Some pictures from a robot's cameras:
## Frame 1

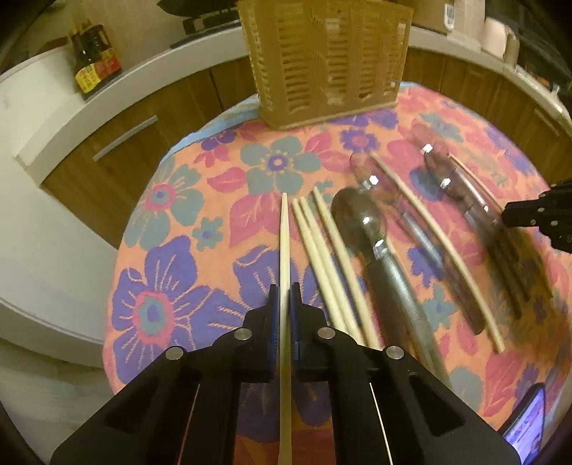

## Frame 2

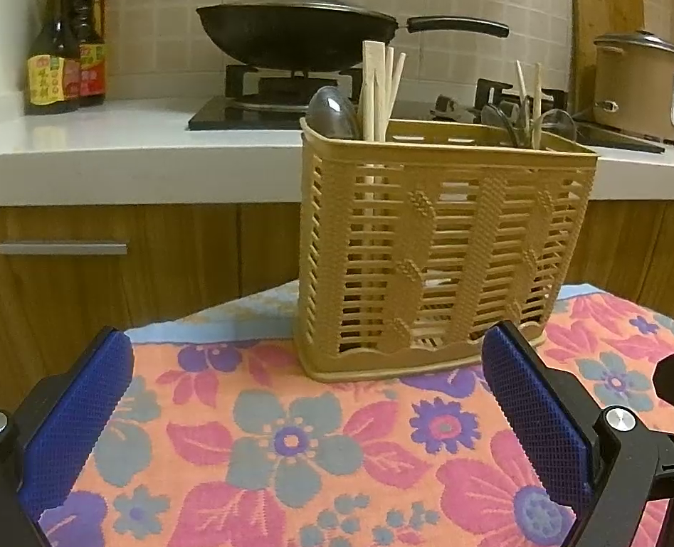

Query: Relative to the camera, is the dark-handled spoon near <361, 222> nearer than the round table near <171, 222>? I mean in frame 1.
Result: yes
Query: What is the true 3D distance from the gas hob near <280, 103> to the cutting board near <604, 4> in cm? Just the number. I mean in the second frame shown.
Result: 104.5
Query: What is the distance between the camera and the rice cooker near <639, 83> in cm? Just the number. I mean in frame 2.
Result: 73.5
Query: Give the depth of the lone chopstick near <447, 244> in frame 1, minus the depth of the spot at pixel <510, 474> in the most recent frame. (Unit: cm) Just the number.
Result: -7.2
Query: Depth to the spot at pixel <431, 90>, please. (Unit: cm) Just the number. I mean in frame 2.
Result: 94.4
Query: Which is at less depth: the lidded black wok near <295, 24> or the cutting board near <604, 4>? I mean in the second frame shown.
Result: lidded black wok
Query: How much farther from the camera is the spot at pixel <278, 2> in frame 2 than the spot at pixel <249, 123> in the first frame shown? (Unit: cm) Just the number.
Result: 23.6
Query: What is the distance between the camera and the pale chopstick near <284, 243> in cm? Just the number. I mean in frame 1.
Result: 14.5
